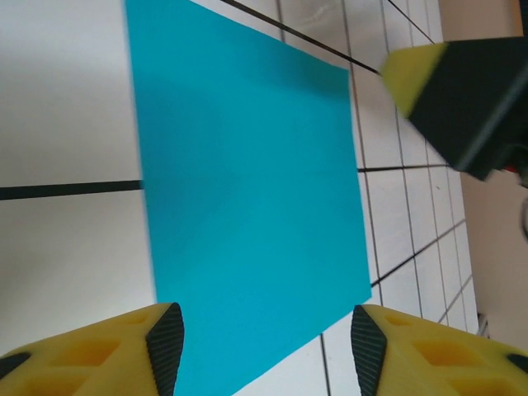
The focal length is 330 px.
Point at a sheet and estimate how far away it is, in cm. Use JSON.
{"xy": [247, 198], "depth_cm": 17.9}
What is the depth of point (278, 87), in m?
0.209
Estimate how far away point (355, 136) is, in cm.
28.3
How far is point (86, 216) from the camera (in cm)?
11.7
